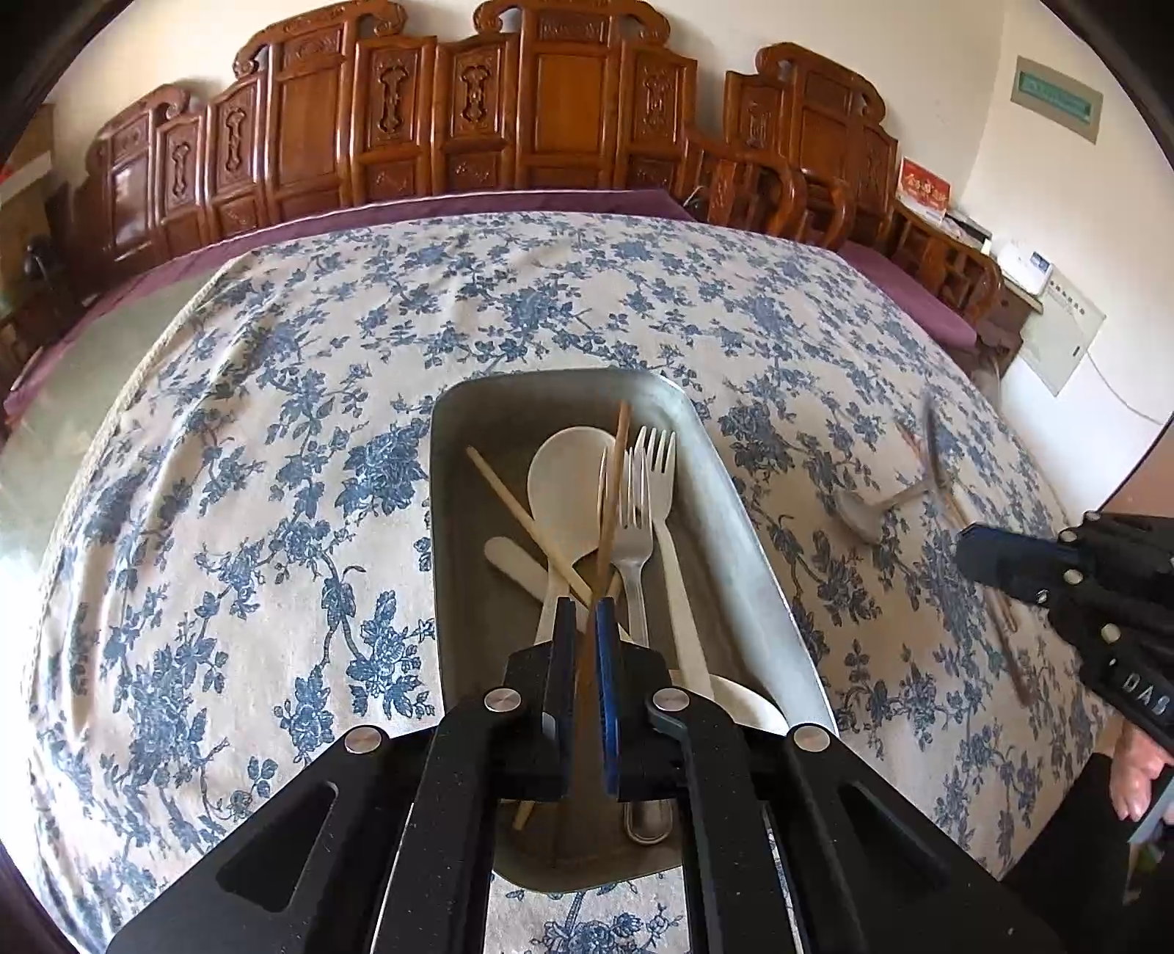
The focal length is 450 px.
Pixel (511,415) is 3 centimeters above the work surface.
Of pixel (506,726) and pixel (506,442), pixel (506,442) is lower.
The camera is 19 centimeters above the work surface.
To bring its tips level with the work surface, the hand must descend 6 centimeters.
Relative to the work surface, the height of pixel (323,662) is 0 centimeters.
